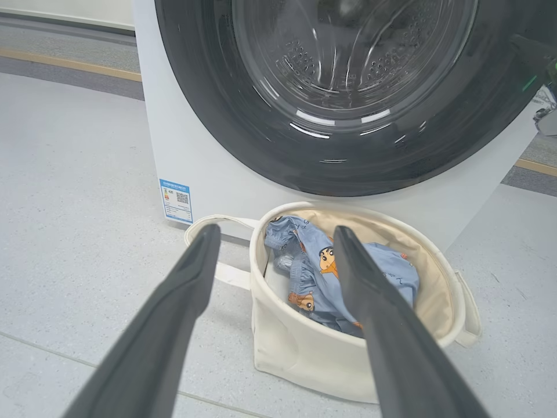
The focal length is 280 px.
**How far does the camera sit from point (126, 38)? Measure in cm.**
151.2 cm.

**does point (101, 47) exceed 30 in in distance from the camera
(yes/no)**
Yes.

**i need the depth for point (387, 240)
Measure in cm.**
53.6 cm.

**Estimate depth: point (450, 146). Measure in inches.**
16.1 in.

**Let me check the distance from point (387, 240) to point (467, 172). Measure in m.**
0.179 m.

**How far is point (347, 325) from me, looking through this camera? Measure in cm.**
41.8 cm.

